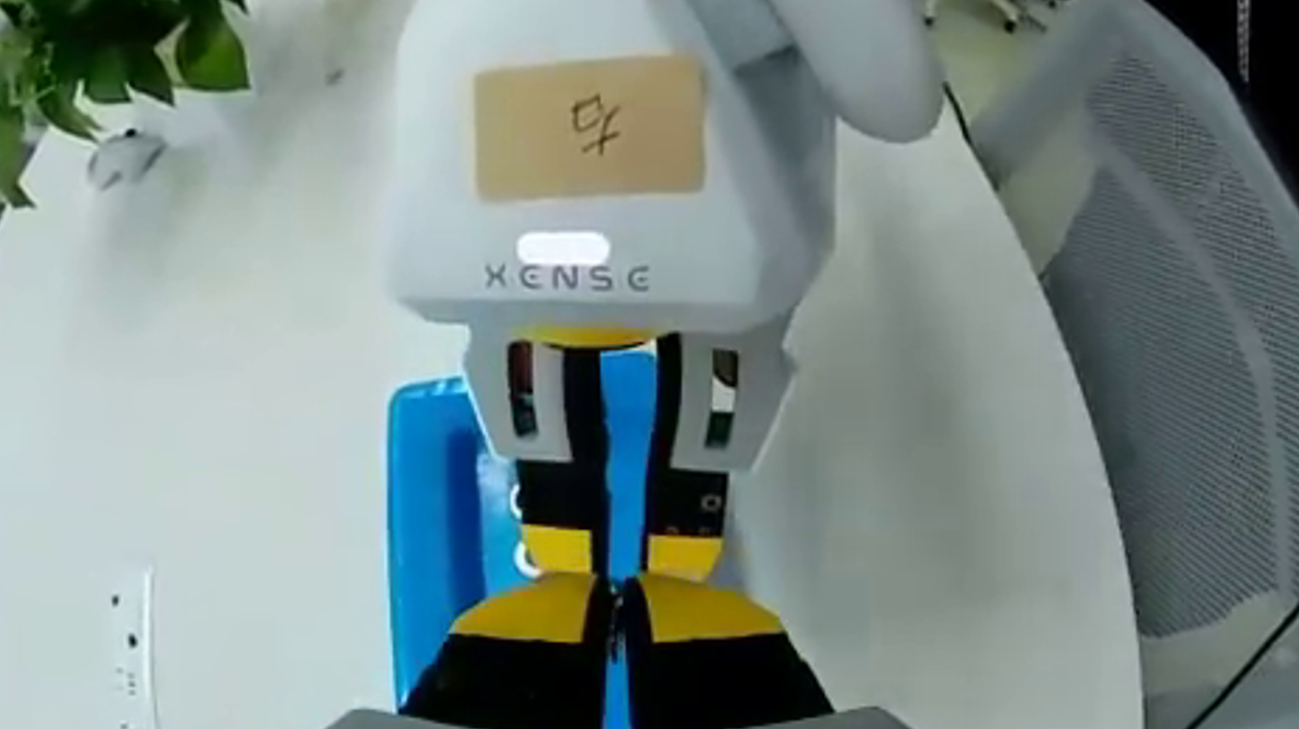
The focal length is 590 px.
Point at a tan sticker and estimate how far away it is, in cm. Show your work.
Pixel: (615, 124)
Edge pixels: (478, 133), (702, 122)
Size in the image = √((702 − 478)² + (133 − 122)²) = 224 px
Real size ≈ 2.5 cm
Distance from the camera = focal length × real size / size in the image = 590 × 2.5 / 224 = 6.6 cm
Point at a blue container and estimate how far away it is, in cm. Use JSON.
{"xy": [453, 528], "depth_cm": 26.2}
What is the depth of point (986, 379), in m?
0.266
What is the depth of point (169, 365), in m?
0.341
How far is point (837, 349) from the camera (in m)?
0.288
